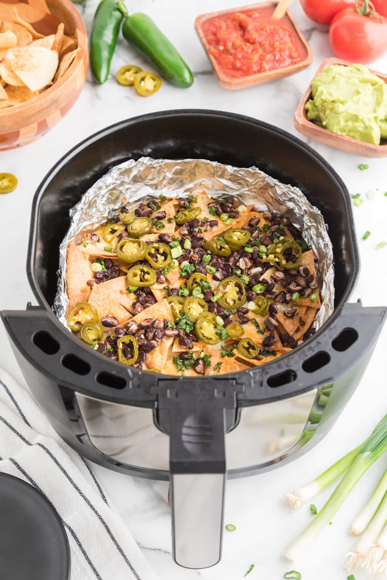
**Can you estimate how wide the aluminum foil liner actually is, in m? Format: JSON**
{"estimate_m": 0.186}

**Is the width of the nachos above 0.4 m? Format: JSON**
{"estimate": false}

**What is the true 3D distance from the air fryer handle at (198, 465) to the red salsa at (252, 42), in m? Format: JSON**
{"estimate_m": 0.420}

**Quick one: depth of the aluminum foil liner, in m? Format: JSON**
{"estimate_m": 0.692}

